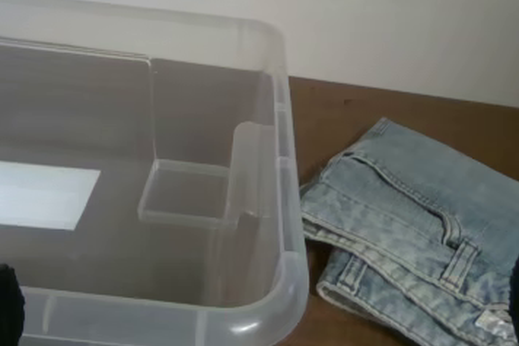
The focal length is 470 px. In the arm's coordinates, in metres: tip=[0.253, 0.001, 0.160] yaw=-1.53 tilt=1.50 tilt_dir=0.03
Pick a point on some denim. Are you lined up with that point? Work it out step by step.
Denim: at (427, 221)
Where the gripper would land, going straight down: below the image
Error right in the image ≈ 0.154 m
Error up in the image ≈ 0.208 m
Image right, in the arm's axes = (cos(yaw), sin(yaw)) = (cos(-1.53), sin(-1.53)) = (0.041, -0.999)
Image up, in the arm's axes = (-sin(yaw), cos(yaw)) = (0.999, 0.041)
Move = error right · image right + error up · image up = 0.154 · (0.041, -0.999) + 0.208 · (0.999, 0.041) = (0.214, -0.145) m
Goal = tip + move = (0.253, 0.001) + (0.214, -0.145) = (0.467, -0.144) m
Length of the move = √(0.214² + (-0.145)²) = 0.258 m
Lined up (within 0.02 m)? 0.258 ≥ 0.02, so no
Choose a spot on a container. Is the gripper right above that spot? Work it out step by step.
Container: at (48, 135)
Where the gripper would land, going straight down: below the image
Error right in the image ≈ -0.155 m
Error up in the image ≈ 0.283 m
Image right, in the arm's axes = (cos(yaw), sin(yaw)) = (cos(-1.53), sin(-1.53)) = (0.041, -0.999)
Image up, in the arm's axes = (-sin(yaw), cos(yaw)) = (0.999, 0.041)
Move = error right · image right + error up · image up = -0.155 · (0.041, -0.999) + 0.283 · (0.999, 0.041) = (0.276, 0.166) m
Goal = tip + move = (0.253, 0.001) + (0.276, 0.166) = (0.529, 0.167) m
Length of the move = √(0.276² + 0.166²) = 0.322 m
Lined up (within 0.02 m)? 0.322 ≥ 0.02, so no
